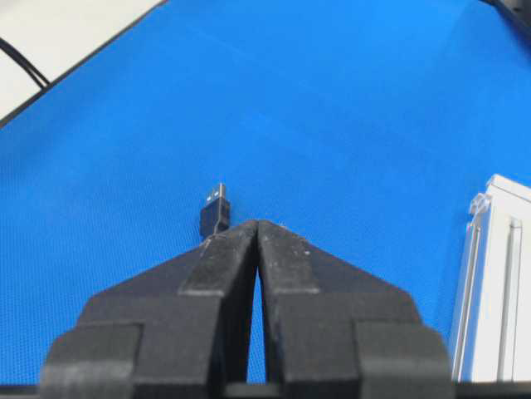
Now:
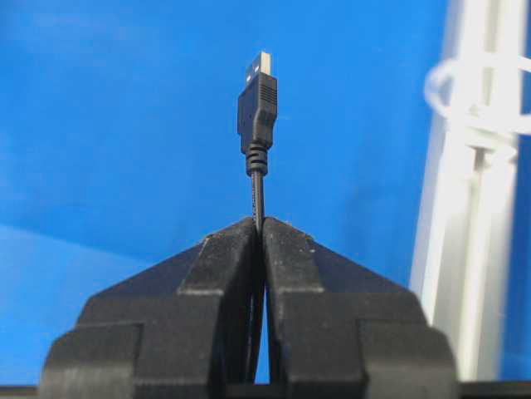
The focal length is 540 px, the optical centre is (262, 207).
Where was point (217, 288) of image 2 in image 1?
on the gripper
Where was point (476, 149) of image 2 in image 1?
out of view
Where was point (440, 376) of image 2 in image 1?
on the gripper
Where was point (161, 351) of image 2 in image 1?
on the gripper
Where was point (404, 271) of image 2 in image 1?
out of view
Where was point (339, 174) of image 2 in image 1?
out of view
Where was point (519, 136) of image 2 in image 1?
out of view
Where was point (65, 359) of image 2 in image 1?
on the gripper
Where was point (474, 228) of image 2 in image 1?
out of view
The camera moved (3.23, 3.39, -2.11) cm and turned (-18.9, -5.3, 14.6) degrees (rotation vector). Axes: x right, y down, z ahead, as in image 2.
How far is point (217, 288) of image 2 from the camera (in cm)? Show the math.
In image 1: it moves with the camera, so can't triangulate
Depth by eye ≈ 8.5 cm
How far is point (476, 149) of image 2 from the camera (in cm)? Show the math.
In image 1: out of view, so can't triangulate
Depth by eye ≈ 23.0 cm
